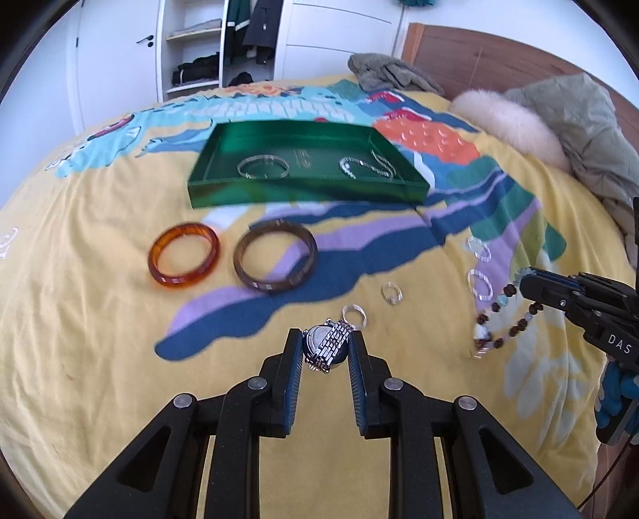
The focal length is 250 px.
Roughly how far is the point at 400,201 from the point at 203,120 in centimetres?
47.3

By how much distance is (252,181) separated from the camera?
0.784 ft

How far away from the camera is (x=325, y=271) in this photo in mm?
214

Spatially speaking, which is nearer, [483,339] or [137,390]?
[137,390]

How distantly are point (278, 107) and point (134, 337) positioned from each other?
0.57 metres

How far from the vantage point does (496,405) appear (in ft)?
0.48

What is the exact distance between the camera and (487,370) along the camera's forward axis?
0.17 m

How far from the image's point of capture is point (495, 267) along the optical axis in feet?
0.82

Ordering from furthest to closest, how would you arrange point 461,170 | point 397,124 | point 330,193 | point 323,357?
point 397,124, point 461,170, point 330,193, point 323,357

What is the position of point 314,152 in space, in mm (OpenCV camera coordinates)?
(-17, -193, 363)

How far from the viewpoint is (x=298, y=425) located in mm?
136

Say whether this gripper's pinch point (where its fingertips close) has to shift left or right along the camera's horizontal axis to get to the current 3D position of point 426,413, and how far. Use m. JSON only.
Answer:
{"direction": "right", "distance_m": 0.031}

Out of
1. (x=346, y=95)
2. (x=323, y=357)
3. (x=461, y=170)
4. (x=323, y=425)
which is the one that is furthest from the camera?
(x=346, y=95)

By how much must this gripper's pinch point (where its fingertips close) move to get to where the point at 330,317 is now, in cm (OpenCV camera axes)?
(0.5, 0.0, 5.8)

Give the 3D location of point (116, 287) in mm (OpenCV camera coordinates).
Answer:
(-197, 15, 171)

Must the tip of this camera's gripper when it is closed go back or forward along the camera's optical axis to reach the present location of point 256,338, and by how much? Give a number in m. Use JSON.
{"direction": "forward", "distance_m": 0.038}

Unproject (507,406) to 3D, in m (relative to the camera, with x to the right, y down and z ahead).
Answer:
(0.160, 0.117, 0.146)

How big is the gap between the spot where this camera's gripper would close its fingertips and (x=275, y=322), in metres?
0.06

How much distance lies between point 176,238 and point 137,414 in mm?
170

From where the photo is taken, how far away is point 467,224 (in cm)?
29.2

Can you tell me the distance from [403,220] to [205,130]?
416 mm

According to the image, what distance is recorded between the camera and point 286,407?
7.2 cm

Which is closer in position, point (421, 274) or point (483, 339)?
point (483, 339)

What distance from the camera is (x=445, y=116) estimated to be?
470 mm

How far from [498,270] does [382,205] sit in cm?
17.0

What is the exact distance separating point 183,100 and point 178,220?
2.405 feet

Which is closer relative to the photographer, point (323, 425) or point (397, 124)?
point (323, 425)
